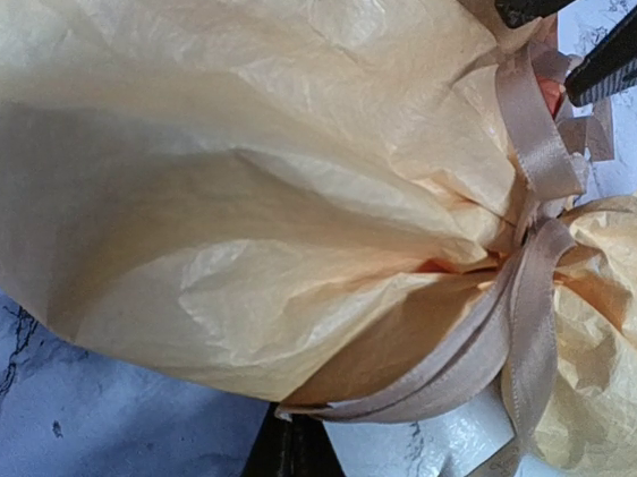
gripper tip distance to the ribbon near (537, 148) (centimetres): 9
the paper near (203, 160) alignment move from the gripper axis (centimetres; use signs: + is left and down): [+1, -7]
